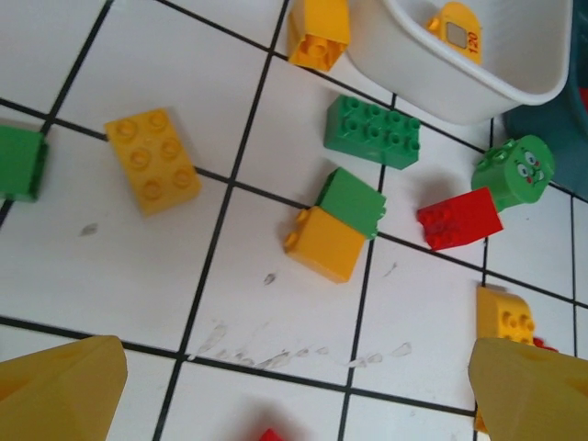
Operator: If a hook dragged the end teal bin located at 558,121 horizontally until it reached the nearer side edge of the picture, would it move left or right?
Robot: right
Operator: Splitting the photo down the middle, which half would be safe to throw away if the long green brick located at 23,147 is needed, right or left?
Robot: right
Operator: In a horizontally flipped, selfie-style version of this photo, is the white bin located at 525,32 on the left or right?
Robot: left
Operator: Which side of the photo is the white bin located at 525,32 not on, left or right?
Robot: left
